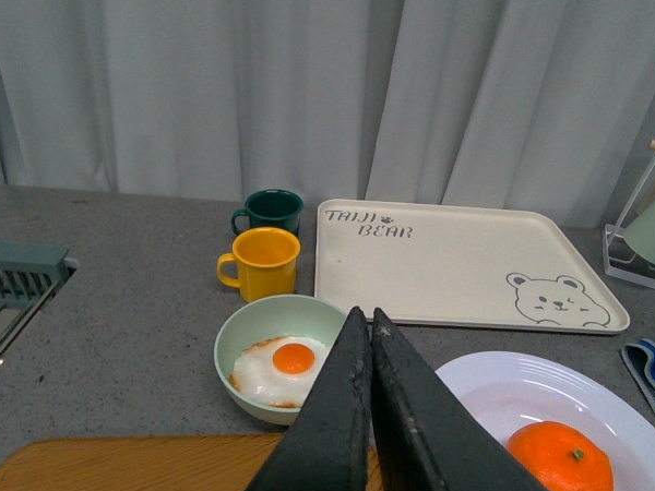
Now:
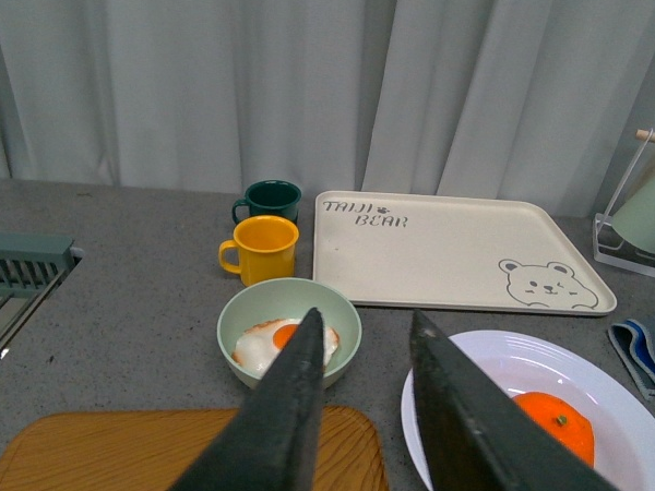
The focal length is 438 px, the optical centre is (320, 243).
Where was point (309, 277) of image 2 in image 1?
[310, 292]
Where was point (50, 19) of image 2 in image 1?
[46, 22]
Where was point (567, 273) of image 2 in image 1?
[577, 288]
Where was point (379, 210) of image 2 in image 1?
[383, 219]
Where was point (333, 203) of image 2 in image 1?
[336, 212]
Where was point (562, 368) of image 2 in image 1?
[577, 394]
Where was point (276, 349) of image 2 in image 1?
[276, 370]
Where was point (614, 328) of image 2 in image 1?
[627, 349]
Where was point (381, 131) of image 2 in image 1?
[386, 139]
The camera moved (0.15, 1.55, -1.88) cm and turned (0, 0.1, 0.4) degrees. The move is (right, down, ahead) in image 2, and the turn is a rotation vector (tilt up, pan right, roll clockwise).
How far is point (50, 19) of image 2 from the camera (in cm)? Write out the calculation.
In image 1: (46, 22)
Lens distortion: small
With the camera's turn undone = (46, 22) rotated by (0, -0.1, -0.4) degrees = (43, 24)
Parallax in x = 43 - 50 = -7 px, too small to triangulate
Depth ≈ 59.0 cm
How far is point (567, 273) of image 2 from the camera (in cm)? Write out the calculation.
In image 1: (577, 288)
Lens distortion: small
With the camera's turn undone = (577, 288) rotated by (0, -0.1, -0.4) degrees = (576, 286)
Parallax in y = 286 - 273 = 13 px
Pixels from centre = 286 - 243 = 43 px
Depth = (focal length × move down - pixels from centre × move ahead) / parallax = (438 × 1.55 - 43 × (-1.88)) / 13 = (678.9 - (-80.84)) / 13 = 759.74 / 13 = 58.4 cm
